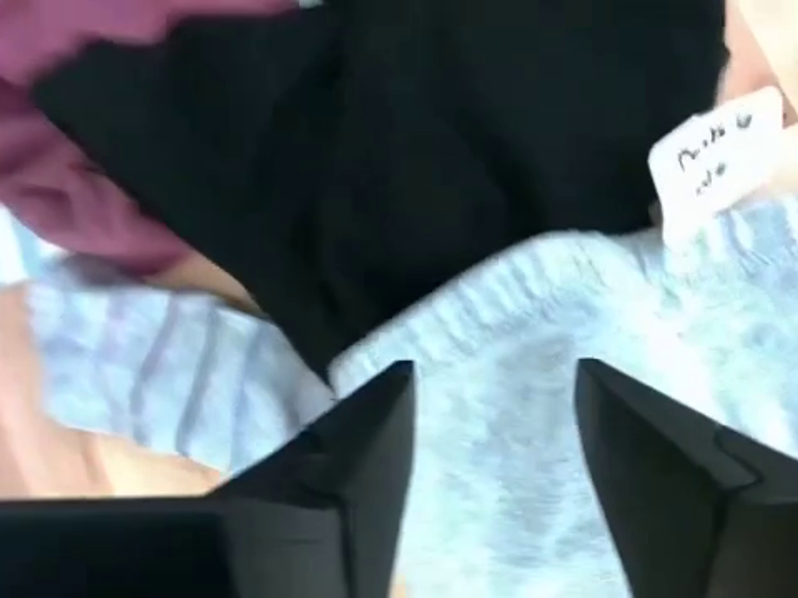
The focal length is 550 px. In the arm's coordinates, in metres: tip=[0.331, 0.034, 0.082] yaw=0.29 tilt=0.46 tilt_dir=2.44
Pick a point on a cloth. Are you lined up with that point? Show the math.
Cloth: pixel (353, 140)
Where the gripper would land: (539, 367)
Gap right in the picture ~ -0.058 m
Gap up in the picture ~ 0.069 m
Picture right, in the arm's axes = (cos(yaw), sin(yaw)) = (cos(0.29), sin(0.29)) = (0.958, 0.286)
Picture up, in the arm's axes = (-sin(yaw), cos(yaw)) = (-0.286, 0.958)
Move = gap right * picture right + gap up * picture up = -0.058 * (0.958, 0.286) + 0.069 * (-0.286, 0.958) = (-0.075, 0.050) m
New position = tip + move = (0.331, 0.034) + (-0.075, 0.050) = (0.256, 0.084) m
Length of the move = sqrt((-0.075)**2 + 0.050**2) = 0.090 m
Lined up (within 0.02 m)? 0.090 >= 0.02, so no
